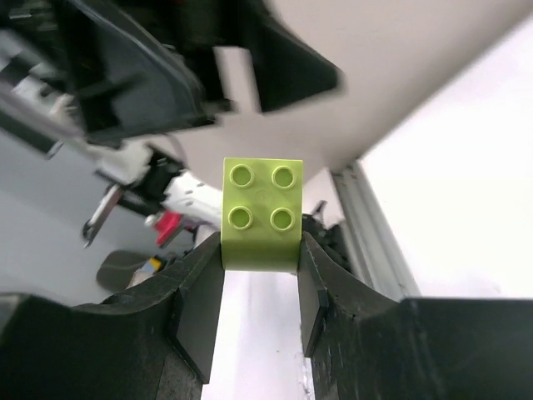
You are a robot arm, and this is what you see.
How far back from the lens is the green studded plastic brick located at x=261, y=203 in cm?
about 12.8 centimeters
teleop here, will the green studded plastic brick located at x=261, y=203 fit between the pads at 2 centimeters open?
nope
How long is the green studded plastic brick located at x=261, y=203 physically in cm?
about 4.5 centimeters
